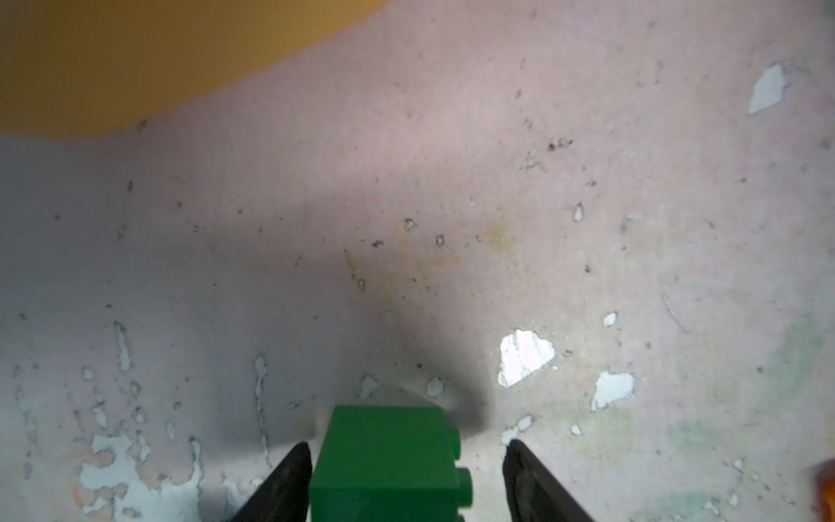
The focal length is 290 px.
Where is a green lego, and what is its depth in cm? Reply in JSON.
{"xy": [387, 475], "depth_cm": 7.7}
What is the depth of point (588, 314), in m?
0.098
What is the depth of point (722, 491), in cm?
11.5
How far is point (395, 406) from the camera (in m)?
0.104
